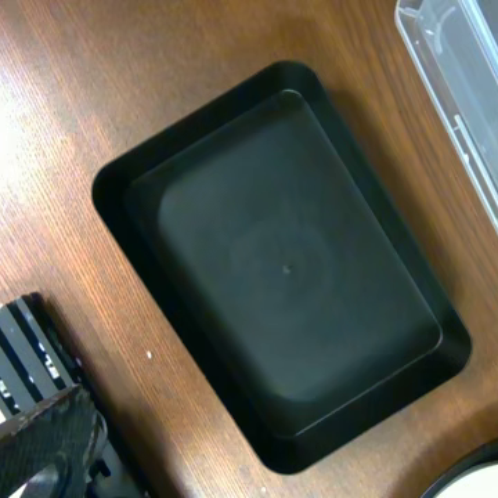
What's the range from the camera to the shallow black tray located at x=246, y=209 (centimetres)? 36.2 cm
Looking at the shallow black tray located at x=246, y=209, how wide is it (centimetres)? 19.7 cm
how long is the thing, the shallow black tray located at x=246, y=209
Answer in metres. 0.284 m
